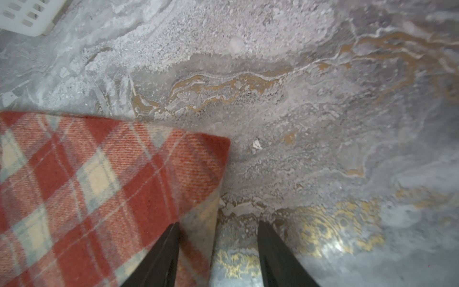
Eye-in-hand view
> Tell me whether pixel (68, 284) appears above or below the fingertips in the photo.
Below.
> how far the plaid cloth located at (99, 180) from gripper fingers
~0.122 m.
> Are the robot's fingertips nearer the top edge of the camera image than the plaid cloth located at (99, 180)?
No.
